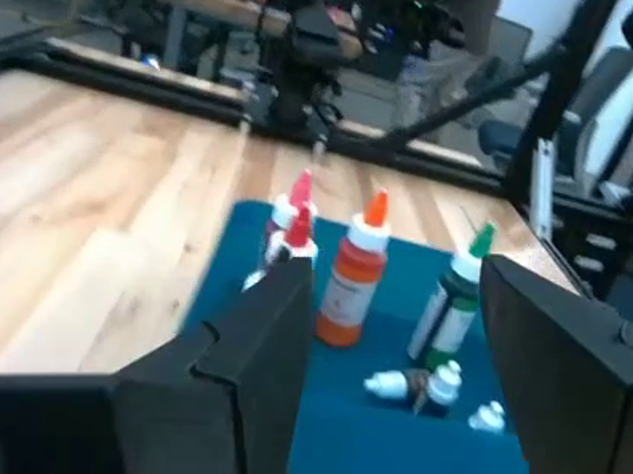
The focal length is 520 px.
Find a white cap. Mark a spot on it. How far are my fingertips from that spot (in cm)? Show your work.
Where the fingertips would meet: at (401, 282), depth ≈ 11.0 cm
White cap: at (387, 383), depth ≈ 33.9 cm
Ahead = object depth − fingertip depth = 33.9 − 11.0 = 22.9 cm
Right of the fingertips ≈ 1.2 cm
Down from the fingertips ≈ 10.7 cm
Distance = √(ahead² + right² + down²) = √(22.9² + 1.2² + 10.7²) = 25.3 cm
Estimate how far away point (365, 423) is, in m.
0.254
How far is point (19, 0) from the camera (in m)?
3.561
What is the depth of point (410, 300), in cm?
43.8
